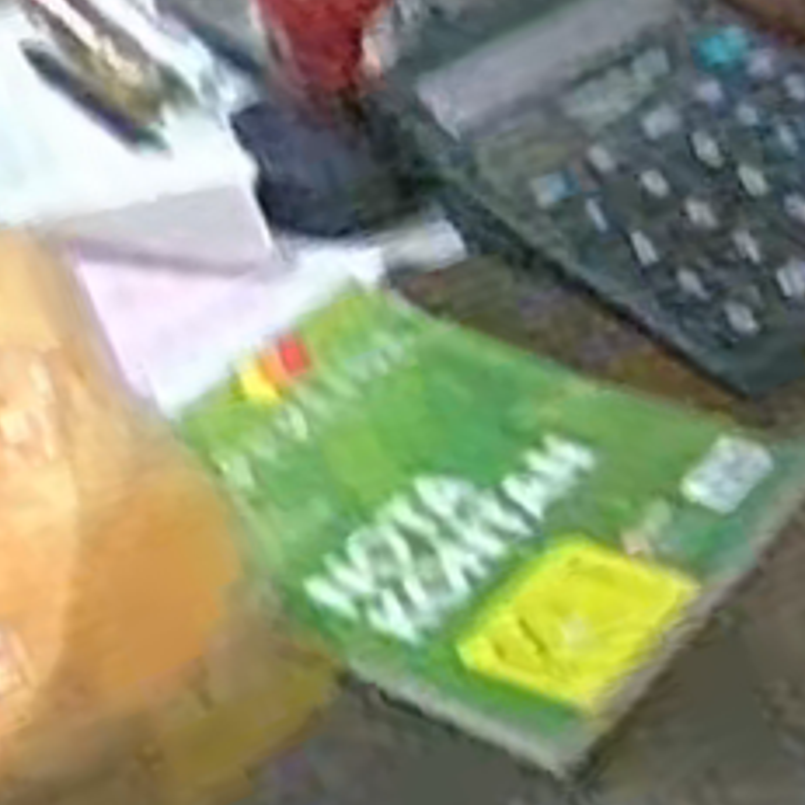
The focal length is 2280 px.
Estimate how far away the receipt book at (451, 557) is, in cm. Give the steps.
Opposite edges: (207, 389), (700, 626)
Real span ≈ 13.1 cm
Apparent span = √((700 - 207)² + (626 - 389)²) = 547 px
Depth = focal length · real span / apparent span = 2280 · 13.1 / 547 = 54.6 cm
